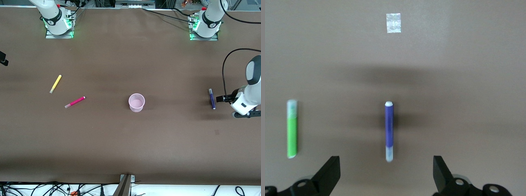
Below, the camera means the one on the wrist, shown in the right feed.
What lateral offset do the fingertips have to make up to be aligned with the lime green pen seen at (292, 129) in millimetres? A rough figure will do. Best guess: 206 mm to the left.
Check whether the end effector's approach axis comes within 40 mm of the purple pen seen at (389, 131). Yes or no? yes
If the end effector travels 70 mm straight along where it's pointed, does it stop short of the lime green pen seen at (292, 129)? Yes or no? yes
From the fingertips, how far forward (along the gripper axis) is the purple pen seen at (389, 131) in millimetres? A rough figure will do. 151 mm along the approach axis.
